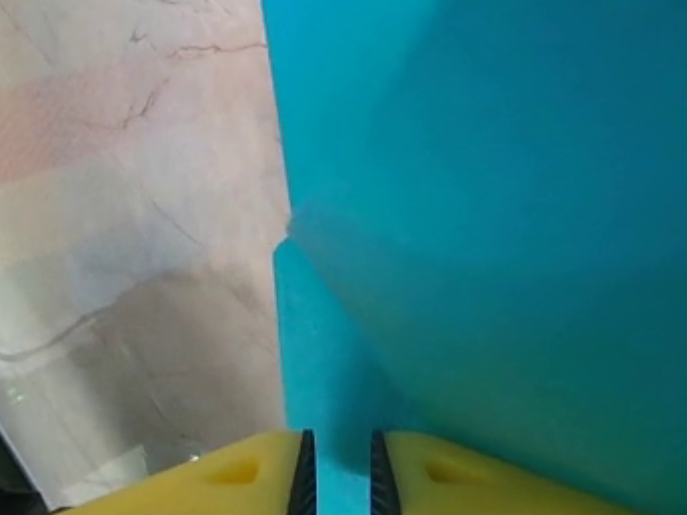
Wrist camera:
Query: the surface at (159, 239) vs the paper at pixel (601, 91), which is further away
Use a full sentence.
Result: Looking at the surface at (159, 239) and the paper at pixel (601, 91), the one further back is the surface at (159, 239).
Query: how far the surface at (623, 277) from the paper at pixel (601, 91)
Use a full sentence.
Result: Between the surface at (623, 277) and the paper at pixel (601, 91), the distance is 1.5 centimetres.
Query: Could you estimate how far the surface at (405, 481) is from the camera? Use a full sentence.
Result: The surface at (405, 481) appears at a camera distance of 7.8 centimetres.
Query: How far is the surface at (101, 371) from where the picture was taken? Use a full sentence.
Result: The estimated depth of the surface at (101, 371) from the camera is 19.3 centimetres.
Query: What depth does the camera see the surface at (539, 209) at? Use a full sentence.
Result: The distance from the camera to the surface at (539, 209) is 6.6 centimetres.
